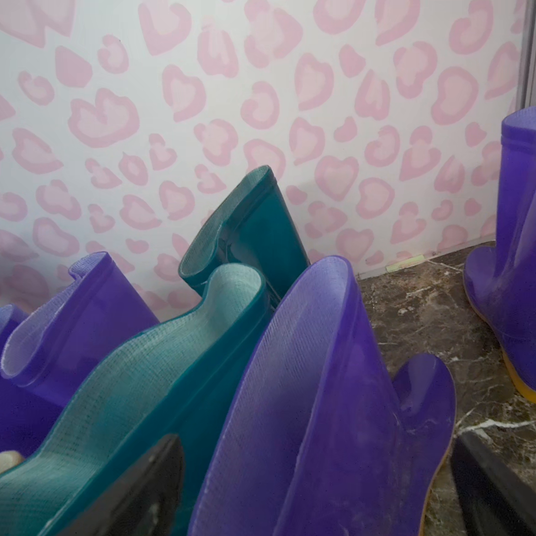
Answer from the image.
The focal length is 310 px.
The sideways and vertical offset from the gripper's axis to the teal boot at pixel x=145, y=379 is 89 mm to the left and 29 mm down.
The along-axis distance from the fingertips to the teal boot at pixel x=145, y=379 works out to 57 mm.
